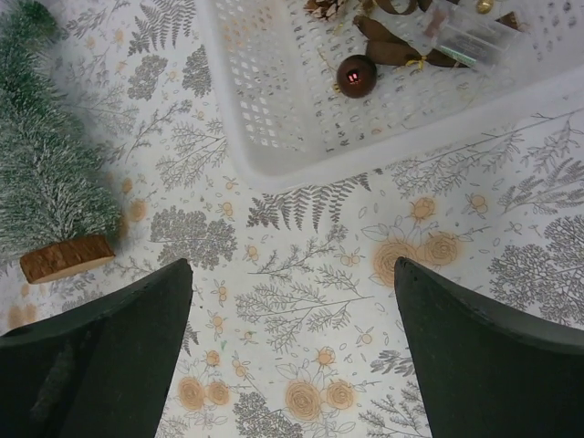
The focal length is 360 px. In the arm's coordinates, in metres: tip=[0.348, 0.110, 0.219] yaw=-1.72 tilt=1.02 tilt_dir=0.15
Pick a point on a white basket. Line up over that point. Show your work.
White basket: pixel (295, 132)
Where the gripper would land: (389, 259)
Gap right in the image ≈ -0.082 m
Gap up in the image ≈ 0.124 m
Image right, in the arm's axes = (cos(yaw), sin(yaw)) = (cos(-1.72), sin(-1.72)) = (-0.149, -0.989)
Image up, in the arm's axes = (-sin(yaw), cos(yaw)) = (0.989, -0.149)
Move = gap right × image right + gap up × image up = -0.082 × (-0.149, -0.989) + 0.124 × (0.989, -0.149) = (0.135, 0.063) m
Goal = tip + move = (0.348, 0.110) + (0.135, 0.063) = (0.483, 0.173) m
Length of the move = √(0.135² + 0.063²) = 0.149 m
Lined up to begin with (within 0.02 m)? 0.149 ≥ 0.02, so no
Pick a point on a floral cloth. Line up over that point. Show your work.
Floral cloth: pixel (295, 351)
Where the gripper would land: (389, 259)
Gap right in the image ≈ -0.100 m
Gap up in the image ≈ -0.095 m
Image right, in the arm's axes = (cos(yaw), sin(yaw)) = (cos(-1.72), sin(-1.72)) = (-0.149, -0.989)
Image up, in the arm's axes = (-sin(yaw), cos(yaw)) = (0.989, -0.149)
Move = gap right × image right + gap up × image up = -0.100 × (-0.149, -0.989) + (-0.095) × (0.989, -0.149) = (-0.079, 0.113) m
Goal = tip + move = (0.348, 0.110) + (-0.079, 0.113) = (0.269, 0.223) m
Length of the move = √((-0.079)² + 0.113²) = 0.138 m
Lined up to begin with (within 0.02 m)? 0.138 ≥ 0.02, so no
